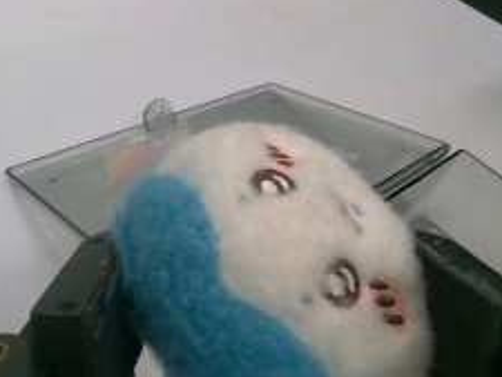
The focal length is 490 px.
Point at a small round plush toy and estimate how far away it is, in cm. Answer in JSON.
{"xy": [271, 273], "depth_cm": 6.9}
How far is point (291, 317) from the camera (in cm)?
7.0
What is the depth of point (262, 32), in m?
0.372
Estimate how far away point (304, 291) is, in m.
0.070
